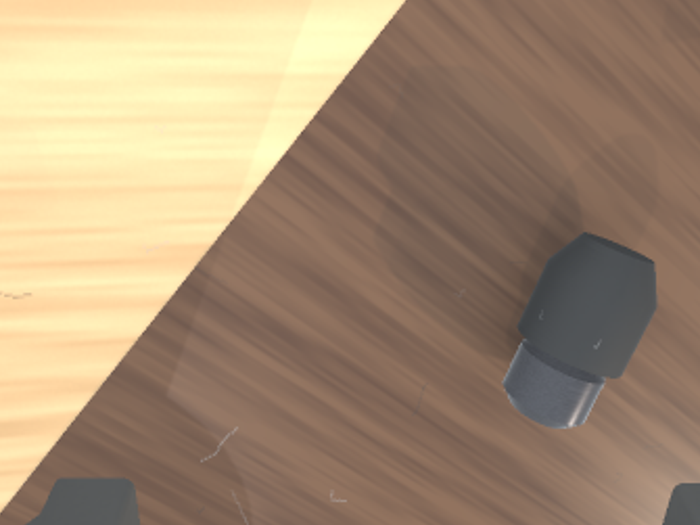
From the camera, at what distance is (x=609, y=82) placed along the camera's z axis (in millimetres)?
133

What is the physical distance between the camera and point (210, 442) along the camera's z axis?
0.14 m

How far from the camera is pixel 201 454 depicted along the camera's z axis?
142 mm

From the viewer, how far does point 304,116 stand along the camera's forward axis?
12.4 centimetres

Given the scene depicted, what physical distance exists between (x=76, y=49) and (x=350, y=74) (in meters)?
0.04

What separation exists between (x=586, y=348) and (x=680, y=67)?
2.17 inches

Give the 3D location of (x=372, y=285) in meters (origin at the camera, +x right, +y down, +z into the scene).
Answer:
(0.004, 0.004, 0.137)

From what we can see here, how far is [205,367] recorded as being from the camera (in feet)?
0.45

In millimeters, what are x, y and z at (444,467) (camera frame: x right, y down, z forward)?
(20, 44, 155)

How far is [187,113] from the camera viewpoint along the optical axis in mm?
120

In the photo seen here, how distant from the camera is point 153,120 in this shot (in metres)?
0.12

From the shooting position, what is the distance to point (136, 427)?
0.452 feet
